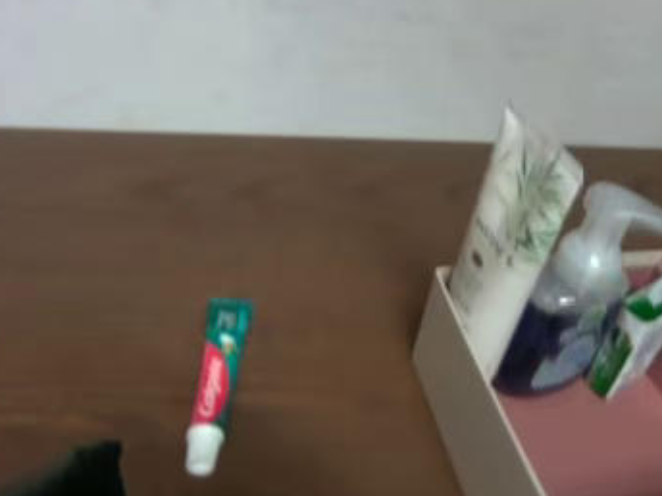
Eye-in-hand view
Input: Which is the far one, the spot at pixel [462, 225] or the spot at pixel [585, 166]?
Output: spot at pixel [585, 166]
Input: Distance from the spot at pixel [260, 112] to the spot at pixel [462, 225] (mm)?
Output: 243
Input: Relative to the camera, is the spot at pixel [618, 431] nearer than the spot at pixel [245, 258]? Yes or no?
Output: yes
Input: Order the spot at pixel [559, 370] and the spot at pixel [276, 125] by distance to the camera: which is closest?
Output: spot at pixel [559, 370]
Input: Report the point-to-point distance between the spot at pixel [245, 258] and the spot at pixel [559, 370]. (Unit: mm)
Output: 267
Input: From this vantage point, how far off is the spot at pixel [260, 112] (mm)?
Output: 666
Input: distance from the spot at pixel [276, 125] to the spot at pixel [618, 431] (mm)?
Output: 449
